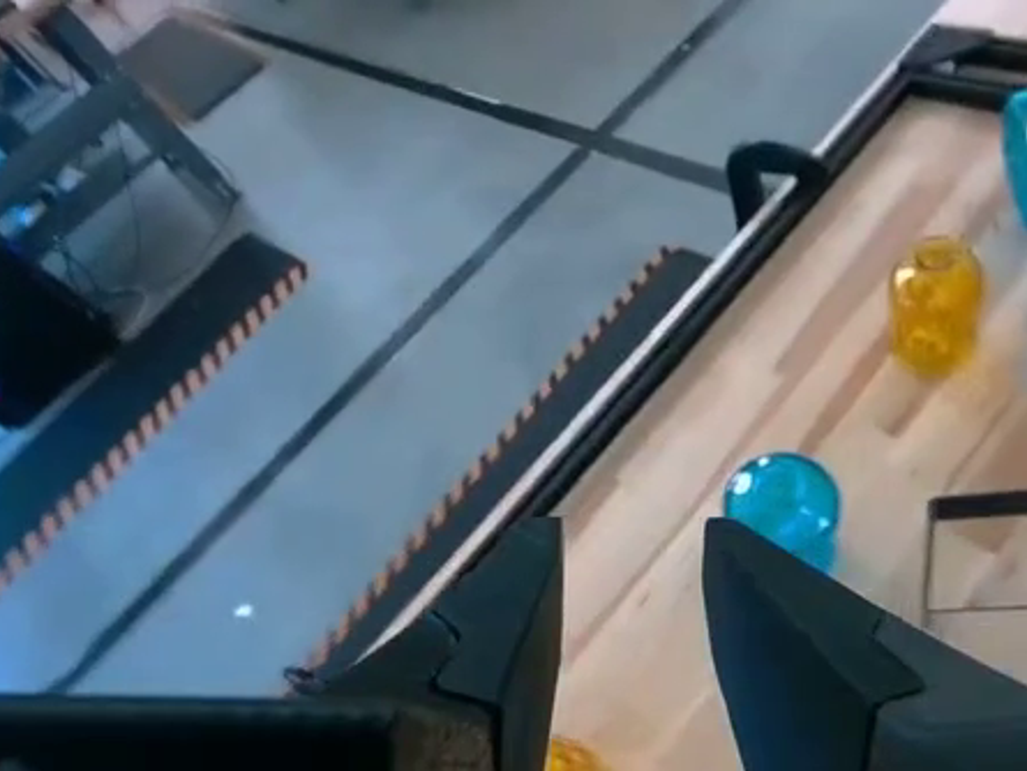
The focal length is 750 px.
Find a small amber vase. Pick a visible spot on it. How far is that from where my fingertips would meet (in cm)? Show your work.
Where the fingertips would meet: pixel (644, 552), depth ~ 11.0 cm
Small amber vase: pixel (935, 285), depth ~ 49.2 cm
Forward = object depth - fingertip depth = 49.2 - 11.0 = 38.2 cm
Right of the fingertips ~ 22.9 cm
Down from the fingertips ~ -10.9 cm
Total distance = sqrt(forward**2 + right**2 + down**2) = sqrt(38.2**2 + 22.9**2 + (-10.9)**2) = 45.9 cm
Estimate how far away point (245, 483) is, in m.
2.02
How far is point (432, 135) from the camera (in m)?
2.66
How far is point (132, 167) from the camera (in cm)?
292.9
